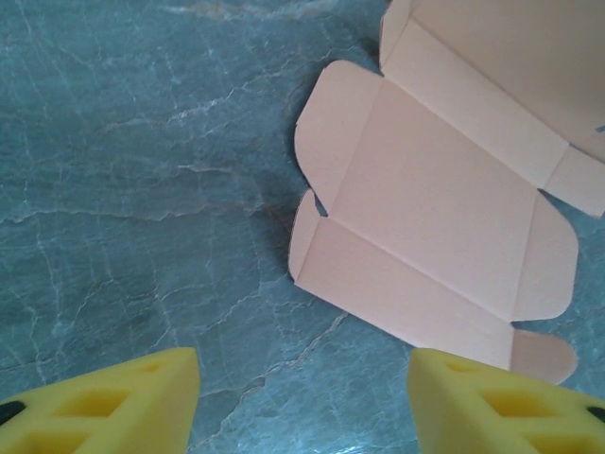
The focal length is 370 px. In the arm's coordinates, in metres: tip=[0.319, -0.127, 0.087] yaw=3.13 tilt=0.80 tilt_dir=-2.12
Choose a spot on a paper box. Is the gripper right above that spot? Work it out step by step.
Paper box: pixel (440, 245)
Going straight down, the gripper lands at: (223, 343)
Offset right in the image ~ 0.127 m
Offset up in the image ~ 0.050 m
Image right, in the arm's axes = (cos(yaw), sin(yaw)) = (cos(3.13), sin(3.13)) = (-1.000, 0.012)
Image up, in the arm's axes = (-sin(yaw), cos(yaw)) = (-0.012, -1.000)
Move = offset right * image right + offset up * image up = 0.127 * (-1.000, 0.012) + 0.050 * (-0.012, -1.000) = (-0.128, -0.048) m
Goal = tip + move = (0.319, -0.127) + (-0.128, -0.048) = (0.191, -0.175) m
Length of the move = sqrt((-0.128)**2 + (-0.048)**2) = 0.137 m
Lined up (within 0.02 m)? 0.137 >= 0.02, so no
